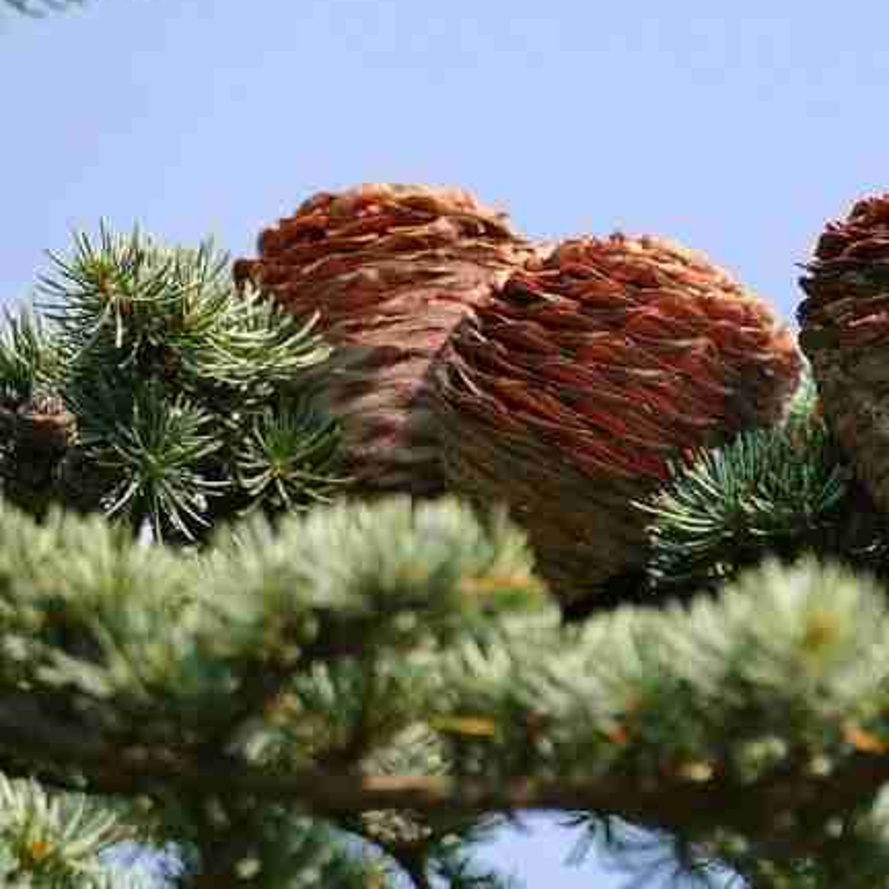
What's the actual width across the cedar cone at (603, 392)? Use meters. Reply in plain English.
The true width of the cedar cone at (603, 392) is 0.063 m.
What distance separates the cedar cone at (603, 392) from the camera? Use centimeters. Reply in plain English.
From the viewpoint of this photo, the cedar cone at (603, 392) is 65.0 cm away.
